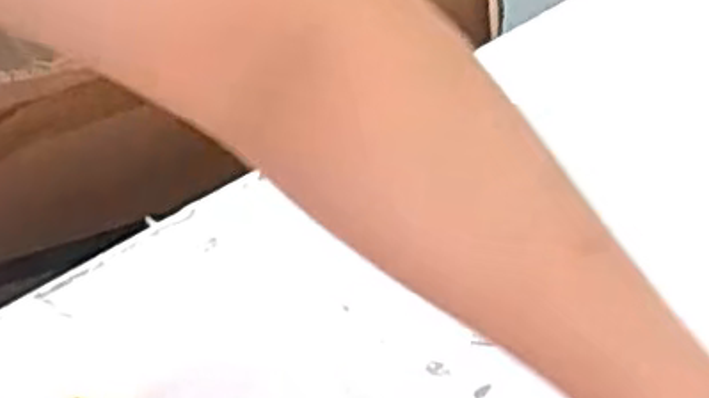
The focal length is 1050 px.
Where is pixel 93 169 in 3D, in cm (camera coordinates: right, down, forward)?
(-15.2, -1.7, 63.7)

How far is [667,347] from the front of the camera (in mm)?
329

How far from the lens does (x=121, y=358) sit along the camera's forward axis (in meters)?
0.490

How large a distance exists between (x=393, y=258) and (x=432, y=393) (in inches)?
5.92

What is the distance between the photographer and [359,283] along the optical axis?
1.588 ft

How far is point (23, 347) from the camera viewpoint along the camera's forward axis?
494mm

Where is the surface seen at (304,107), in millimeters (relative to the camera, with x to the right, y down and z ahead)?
(-13, -25, 295)

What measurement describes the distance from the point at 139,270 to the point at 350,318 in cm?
10.1

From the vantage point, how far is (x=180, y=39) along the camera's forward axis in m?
0.268

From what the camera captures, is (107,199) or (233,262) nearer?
(233,262)

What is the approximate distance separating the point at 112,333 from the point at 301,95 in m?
0.246

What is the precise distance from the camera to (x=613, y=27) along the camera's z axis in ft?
1.685

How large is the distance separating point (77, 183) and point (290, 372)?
228 millimetres

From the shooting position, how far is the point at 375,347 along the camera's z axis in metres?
0.477

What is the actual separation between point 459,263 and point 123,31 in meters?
0.123

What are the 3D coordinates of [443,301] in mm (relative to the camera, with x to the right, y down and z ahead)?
(29, 33, 341)

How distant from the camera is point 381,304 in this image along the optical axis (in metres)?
0.481

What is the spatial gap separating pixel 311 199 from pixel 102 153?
32.8cm

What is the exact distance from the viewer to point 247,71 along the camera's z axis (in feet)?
0.913
